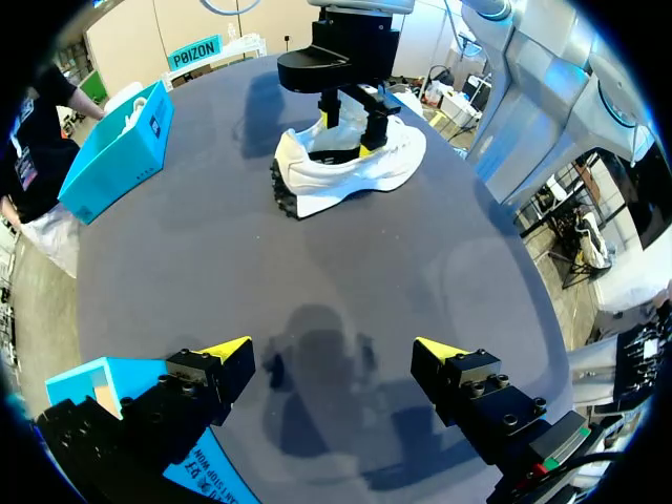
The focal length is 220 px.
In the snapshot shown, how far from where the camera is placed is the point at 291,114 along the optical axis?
0.435 meters

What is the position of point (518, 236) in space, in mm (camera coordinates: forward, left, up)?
(345, -384, 42)

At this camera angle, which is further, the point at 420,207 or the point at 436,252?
the point at 420,207

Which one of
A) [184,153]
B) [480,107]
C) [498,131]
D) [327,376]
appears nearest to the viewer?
[327,376]

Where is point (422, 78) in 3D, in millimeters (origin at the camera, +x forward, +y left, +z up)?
(1983, -1130, 2289)

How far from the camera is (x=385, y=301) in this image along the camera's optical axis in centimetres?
28.5

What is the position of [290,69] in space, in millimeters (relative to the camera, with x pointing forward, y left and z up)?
(142, 39, 166)

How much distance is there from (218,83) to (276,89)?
0.291 meters

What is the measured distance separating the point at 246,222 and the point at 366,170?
195 millimetres

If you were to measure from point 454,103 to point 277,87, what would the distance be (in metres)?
2.105

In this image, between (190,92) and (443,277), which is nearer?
(443,277)

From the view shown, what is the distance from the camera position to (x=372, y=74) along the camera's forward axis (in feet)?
0.519

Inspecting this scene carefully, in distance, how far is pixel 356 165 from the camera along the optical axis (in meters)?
0.273

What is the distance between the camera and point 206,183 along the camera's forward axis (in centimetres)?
34.7

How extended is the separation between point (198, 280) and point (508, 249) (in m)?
0.537

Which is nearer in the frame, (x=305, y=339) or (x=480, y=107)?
(x=305, y=339)

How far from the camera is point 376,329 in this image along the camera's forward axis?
0.888 feet

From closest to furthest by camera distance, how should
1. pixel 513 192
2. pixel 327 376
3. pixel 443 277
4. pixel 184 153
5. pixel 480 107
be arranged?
pixel 327 376
pixel 443 277
pixel 184 153
pixel 513 192
pixel 480 107

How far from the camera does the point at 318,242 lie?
0.313 metres

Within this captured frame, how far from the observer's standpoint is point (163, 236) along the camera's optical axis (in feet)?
0.990

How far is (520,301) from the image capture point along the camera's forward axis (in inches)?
11.53

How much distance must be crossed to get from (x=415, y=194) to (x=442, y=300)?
0.185 metres

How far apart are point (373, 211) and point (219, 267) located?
24.5 centimetres
